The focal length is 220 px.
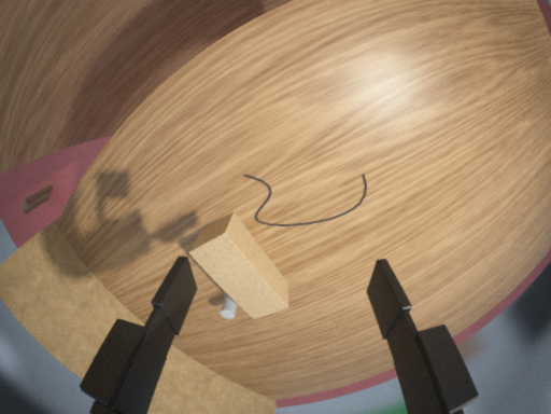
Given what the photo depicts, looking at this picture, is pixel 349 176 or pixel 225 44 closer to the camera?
pixel 225 44

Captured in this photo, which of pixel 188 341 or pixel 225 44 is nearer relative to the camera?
pixel 225 44

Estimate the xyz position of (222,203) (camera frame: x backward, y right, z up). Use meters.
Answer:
(-0.345, -0.086, 0.006)

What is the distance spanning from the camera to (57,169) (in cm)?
121.1

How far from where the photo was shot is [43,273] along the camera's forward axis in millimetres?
293

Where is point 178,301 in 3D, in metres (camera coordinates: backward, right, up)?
(-0.081, -0.042, -0.041)

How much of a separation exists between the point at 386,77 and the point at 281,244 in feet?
1.068

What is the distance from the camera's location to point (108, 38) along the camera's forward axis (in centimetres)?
26.2

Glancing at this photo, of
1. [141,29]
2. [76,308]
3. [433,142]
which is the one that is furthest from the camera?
[76,308]

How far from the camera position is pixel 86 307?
1.217ft

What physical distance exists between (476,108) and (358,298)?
472 mm

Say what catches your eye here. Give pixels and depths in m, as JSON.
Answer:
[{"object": "box", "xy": [240, 266], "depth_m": 0.312}, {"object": "cylinder", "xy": [228, 307], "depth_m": 0.377}]

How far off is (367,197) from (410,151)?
109mm

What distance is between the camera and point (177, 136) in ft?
0.982

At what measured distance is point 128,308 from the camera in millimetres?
490

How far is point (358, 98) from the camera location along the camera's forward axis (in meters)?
0.272

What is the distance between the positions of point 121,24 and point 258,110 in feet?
1.262

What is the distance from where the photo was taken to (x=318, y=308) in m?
0.449
